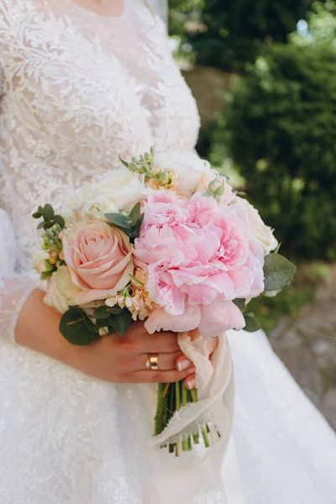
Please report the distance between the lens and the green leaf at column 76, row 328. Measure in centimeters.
It's 78 cm away.
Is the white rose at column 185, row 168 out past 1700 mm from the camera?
No
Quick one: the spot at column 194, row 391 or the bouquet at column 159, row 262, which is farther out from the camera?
The spot at column 194, row 391 is deeper.
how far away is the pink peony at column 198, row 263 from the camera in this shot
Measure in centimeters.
Maybe 70 cm.
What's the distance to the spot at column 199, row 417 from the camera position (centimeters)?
Roughly 80 cm.
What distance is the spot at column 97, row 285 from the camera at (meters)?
0.73 m from the camera.
